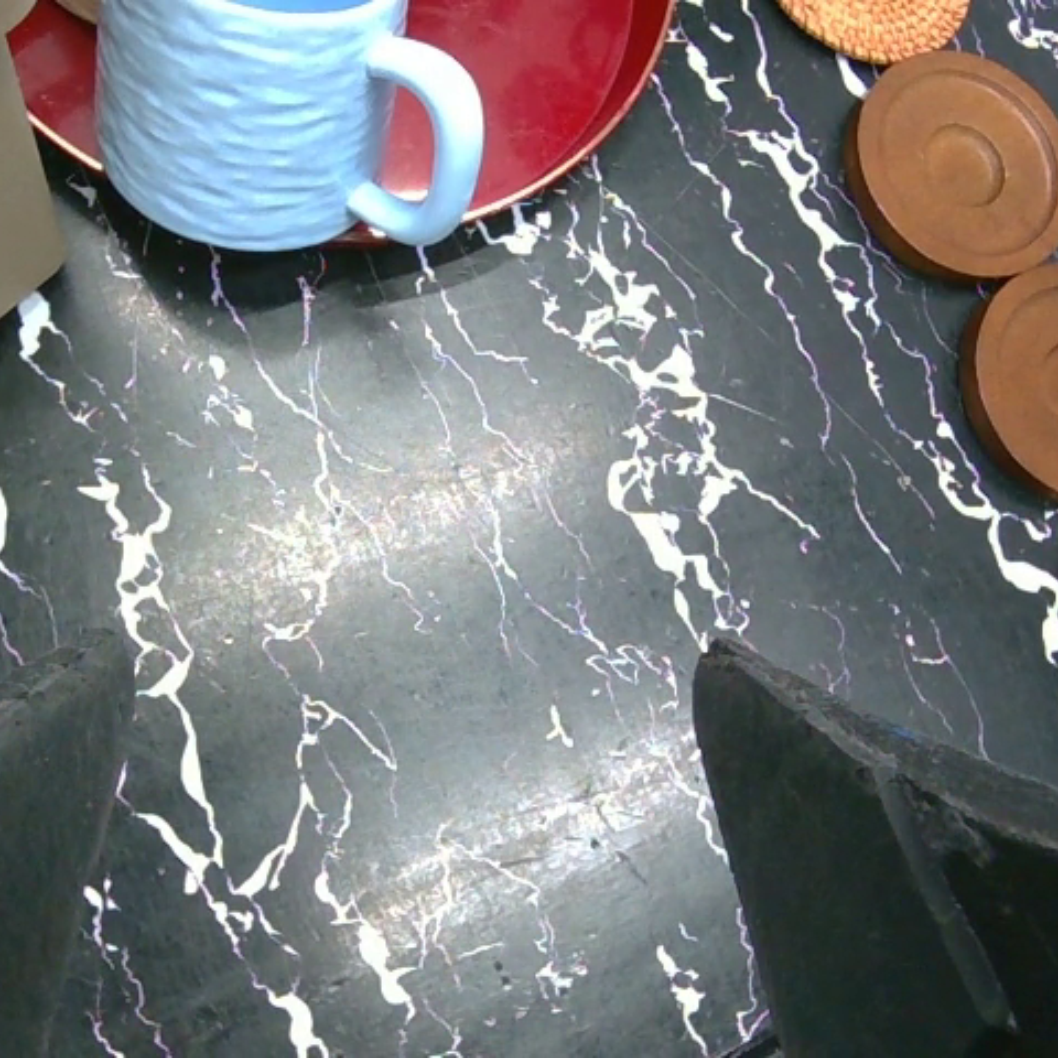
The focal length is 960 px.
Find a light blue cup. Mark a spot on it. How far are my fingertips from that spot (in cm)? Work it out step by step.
Where the fingertips would meet: pixel (410, 652), depth ≈ 14.9 cm
Light blue cup: pixel (245, 82), depth ≈ 27.2 cm
Ahead = object depth - fingertip depth = 27.2 - 14.9 = 12.3 cm
Right of the fingertips ≈ -4.9 cm
Down from the fingertips ≈ -14.9 cm
Straight-line distance = sqrt(ahead^2 + right^2 + down^2) = sqrt(12.3^2 + (-4.9)^2 + (-14.9)^2) = 19.9 cm
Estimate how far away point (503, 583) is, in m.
0.361
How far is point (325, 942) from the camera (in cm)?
32.8
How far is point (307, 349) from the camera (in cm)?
36.3
